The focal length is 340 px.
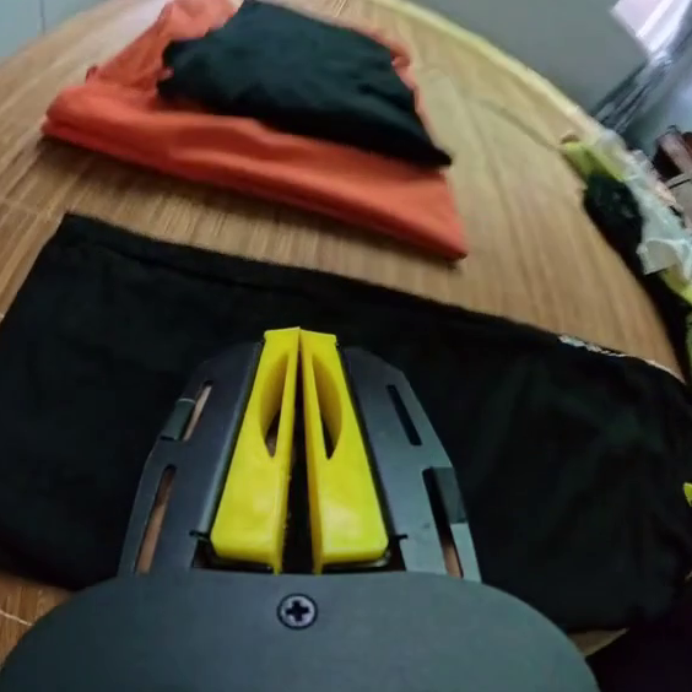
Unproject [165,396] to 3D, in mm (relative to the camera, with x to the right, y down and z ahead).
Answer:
(-82, 24, 142)

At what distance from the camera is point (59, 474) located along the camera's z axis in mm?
107

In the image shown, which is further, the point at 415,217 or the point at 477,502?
the point at 415,217

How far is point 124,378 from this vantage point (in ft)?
0.447

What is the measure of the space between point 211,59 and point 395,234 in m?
0.199

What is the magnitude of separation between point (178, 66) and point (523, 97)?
0.937 m

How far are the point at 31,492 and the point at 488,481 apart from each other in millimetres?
241

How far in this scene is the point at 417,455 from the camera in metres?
0.081

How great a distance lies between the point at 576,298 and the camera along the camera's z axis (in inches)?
13.50

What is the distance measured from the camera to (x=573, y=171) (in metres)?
0.572

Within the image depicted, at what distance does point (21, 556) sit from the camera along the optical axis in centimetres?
8.6

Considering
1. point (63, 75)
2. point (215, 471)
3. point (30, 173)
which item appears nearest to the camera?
point (215, 471)

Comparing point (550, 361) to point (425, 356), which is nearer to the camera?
point (425, 356)

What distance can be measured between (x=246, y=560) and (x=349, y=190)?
23.3 centimetres

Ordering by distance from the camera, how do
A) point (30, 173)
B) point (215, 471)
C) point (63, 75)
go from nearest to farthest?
point (215, 471) → point (30, 173) → point (63, 75)

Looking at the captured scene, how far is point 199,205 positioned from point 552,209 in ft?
1.498

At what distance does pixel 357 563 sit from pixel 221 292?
0.149 metres

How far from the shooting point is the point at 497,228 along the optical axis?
0.324 meters

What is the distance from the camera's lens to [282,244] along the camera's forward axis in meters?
0.211

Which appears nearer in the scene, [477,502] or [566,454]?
[477,502]

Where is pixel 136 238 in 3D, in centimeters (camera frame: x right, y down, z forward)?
(-11.6, -6.1, 16.5)

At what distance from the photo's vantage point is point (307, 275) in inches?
7.74

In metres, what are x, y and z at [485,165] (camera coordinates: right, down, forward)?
(0.179, -0.221, 0.381)
